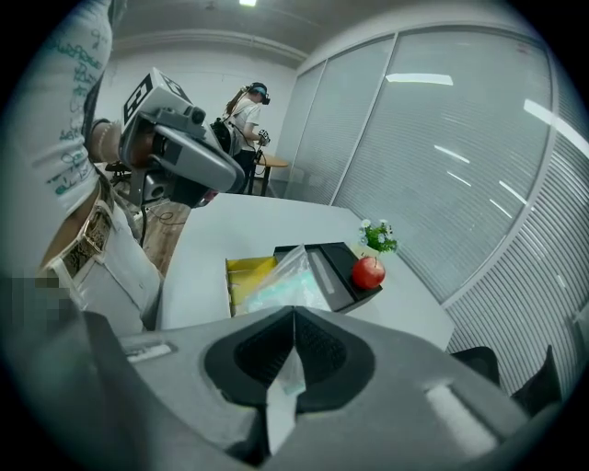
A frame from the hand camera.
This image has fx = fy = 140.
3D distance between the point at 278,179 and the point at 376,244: 240.6cm
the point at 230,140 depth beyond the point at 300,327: 91.1cm
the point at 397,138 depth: 65.6cm
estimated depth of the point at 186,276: 28.7cm
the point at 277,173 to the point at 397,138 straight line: 223.8cm
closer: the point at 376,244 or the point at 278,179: The point at 376,244
